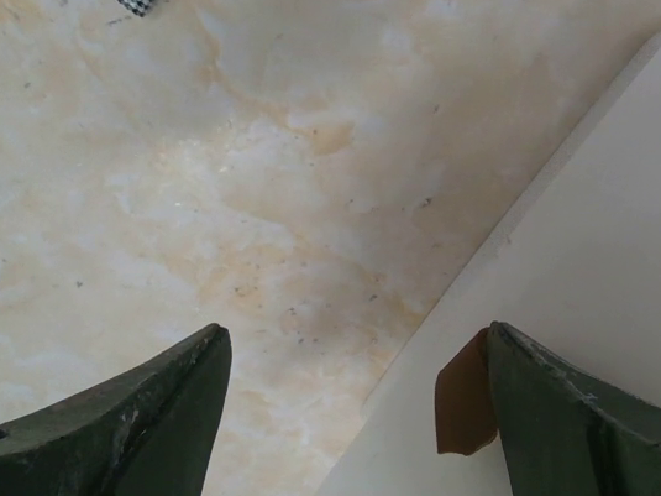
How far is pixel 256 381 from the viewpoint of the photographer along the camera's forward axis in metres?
0.283

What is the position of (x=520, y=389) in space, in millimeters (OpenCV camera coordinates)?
(42, 31, 113)

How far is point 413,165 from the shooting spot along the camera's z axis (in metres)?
0.235

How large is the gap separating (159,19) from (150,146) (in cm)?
4.6

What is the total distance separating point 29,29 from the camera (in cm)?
17.8

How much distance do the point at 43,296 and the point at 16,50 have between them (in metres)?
0.099

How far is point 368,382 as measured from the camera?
0.304 metres

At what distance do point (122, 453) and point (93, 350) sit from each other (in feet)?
0.598

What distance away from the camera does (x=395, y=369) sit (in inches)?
11.54

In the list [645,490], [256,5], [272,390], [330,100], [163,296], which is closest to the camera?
[645,490]

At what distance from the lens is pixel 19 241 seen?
8.45 inches

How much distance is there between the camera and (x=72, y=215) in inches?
8.44

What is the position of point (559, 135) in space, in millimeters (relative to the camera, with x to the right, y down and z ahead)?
(108, -53, 244)

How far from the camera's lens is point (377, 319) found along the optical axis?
0.279 meters

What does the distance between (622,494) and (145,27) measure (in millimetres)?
188

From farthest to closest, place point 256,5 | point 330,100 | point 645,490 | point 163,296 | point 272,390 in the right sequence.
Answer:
point 272,390 → point 163,296 → point 330,100 → point 256,5 → point 645,490

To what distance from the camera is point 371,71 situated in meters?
0.209

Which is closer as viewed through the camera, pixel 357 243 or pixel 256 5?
pixel 256 5

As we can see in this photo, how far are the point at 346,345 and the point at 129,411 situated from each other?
20.3 centimetres

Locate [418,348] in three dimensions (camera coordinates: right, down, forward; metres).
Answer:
(0.046, 0.052, 0.277)

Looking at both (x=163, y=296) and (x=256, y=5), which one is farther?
(x=163, y=296)

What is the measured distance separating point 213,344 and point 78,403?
0.040 meters

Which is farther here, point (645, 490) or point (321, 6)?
point (321, 6)
